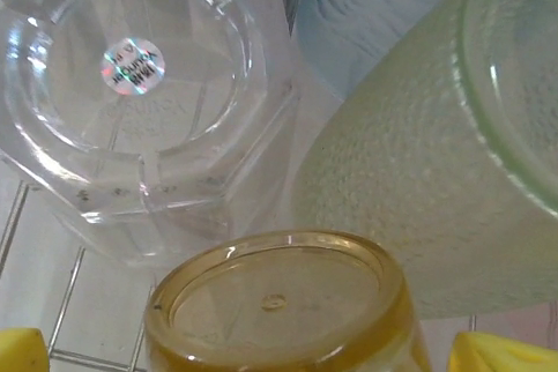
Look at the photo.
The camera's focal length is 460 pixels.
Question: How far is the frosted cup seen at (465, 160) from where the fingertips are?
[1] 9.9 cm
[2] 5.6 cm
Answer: [2]

